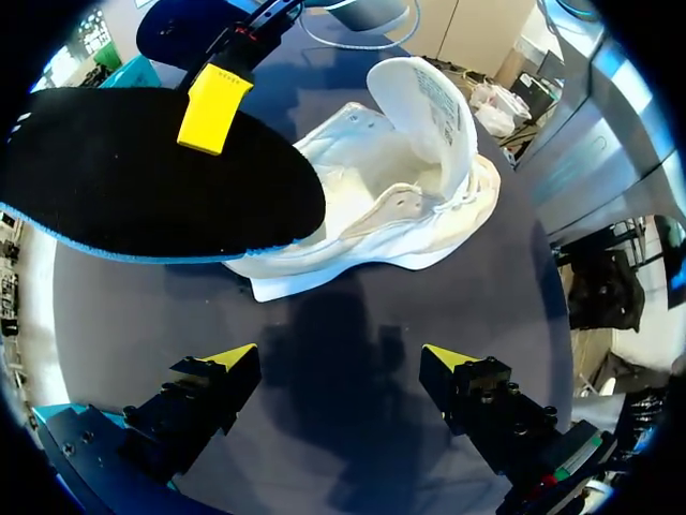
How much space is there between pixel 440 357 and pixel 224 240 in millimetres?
99

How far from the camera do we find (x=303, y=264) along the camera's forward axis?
0.134 m

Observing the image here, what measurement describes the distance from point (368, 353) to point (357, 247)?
4.38 inches

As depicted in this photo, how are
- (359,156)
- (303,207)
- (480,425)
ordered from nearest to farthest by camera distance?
(480,425), (303,207), (359,156)

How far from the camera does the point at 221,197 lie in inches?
2.85

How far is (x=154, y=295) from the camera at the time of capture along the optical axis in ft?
0.638

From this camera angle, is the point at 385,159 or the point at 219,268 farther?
the point at 219,268

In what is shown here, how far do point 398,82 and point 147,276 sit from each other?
0.306 meters

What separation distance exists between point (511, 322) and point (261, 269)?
272 mm

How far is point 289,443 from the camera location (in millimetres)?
167

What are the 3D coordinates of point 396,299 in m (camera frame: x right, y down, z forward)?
(0.052, 0.035, 0.209)

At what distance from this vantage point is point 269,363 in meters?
0.188

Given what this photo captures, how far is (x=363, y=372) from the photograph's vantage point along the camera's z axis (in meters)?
0.190

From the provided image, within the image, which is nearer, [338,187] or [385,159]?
[385,159]

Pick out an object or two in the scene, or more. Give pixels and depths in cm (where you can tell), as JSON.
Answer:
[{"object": "insole", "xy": [140, 177]}, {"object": "shoe", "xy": [413, 205], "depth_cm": 12.1}]

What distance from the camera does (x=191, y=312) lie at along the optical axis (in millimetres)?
194

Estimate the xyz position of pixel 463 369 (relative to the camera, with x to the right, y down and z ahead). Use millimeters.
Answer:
(47, 41, 72)

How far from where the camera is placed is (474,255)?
8.86 inches
